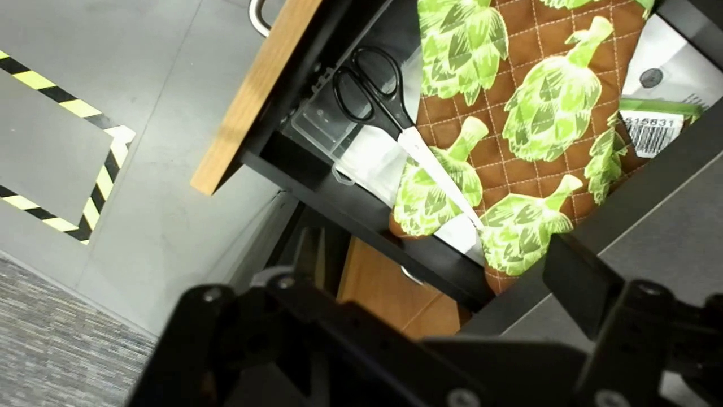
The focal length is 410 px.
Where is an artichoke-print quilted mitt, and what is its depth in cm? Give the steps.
Location: (463, 29)
Edges: (422, 52), (507, 52)
Size in pixels = 507 − 422 = 85 px
Actual size ≈ 5.8 cm
Distance = focal length × actual size ÷ size in pixels = 410 × 5.8 ÷ 85 = 28.0 cm
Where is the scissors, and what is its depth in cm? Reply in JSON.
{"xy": [387, 116], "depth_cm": 35.5}
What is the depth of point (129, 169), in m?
1.251
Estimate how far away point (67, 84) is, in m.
1.150
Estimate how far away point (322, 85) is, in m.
0.340
